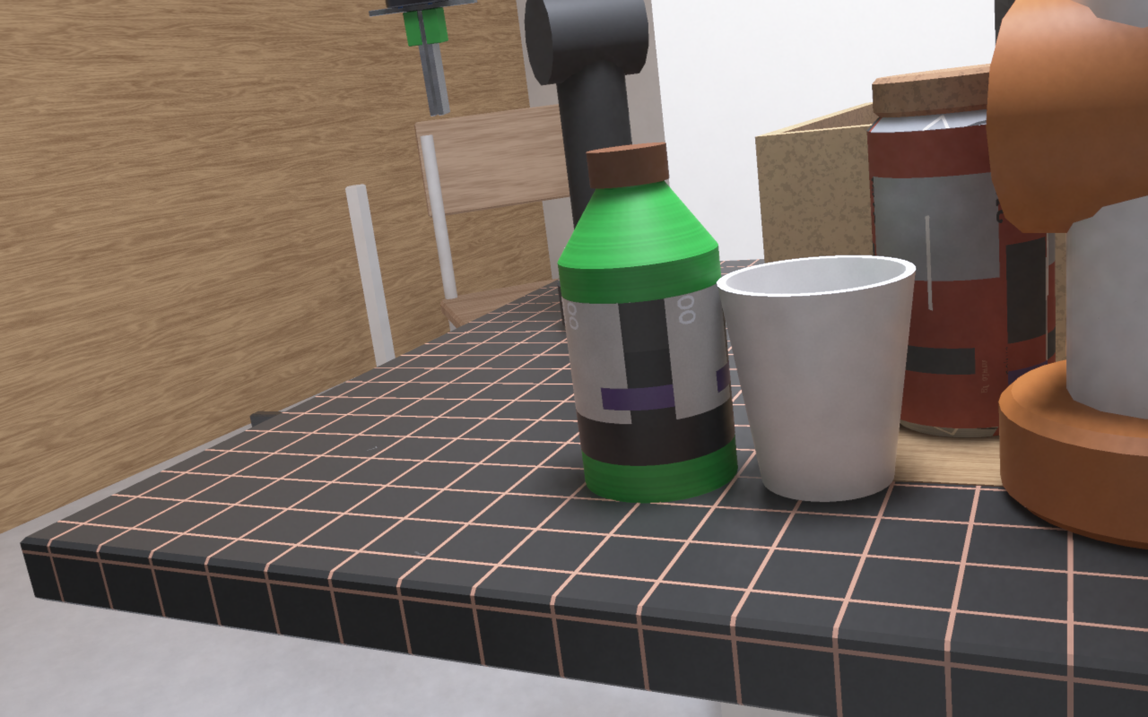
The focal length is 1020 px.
Q1. Checking: how far is the jar seen at <955, 253> from the bottle seen at <647, 336>?
A1. about 12.3 cm

Q2. Estimate the real-world distance between the cup seen at <821, 369> and the surface at <493, 669>.
A2. about 139.2 cm

Q3. Which of the jar seen at <955, 253> and the surface at <493, 669> is the camera farther from?
A3. the surface at <493, 669>

Q4. Depth reading at the bottle seen at <647, 336>?
A4. about 36.7 cm

Q5. What's the distance to the cup seen at <821, 369> from the camera position?
A5. about 34.5 cm

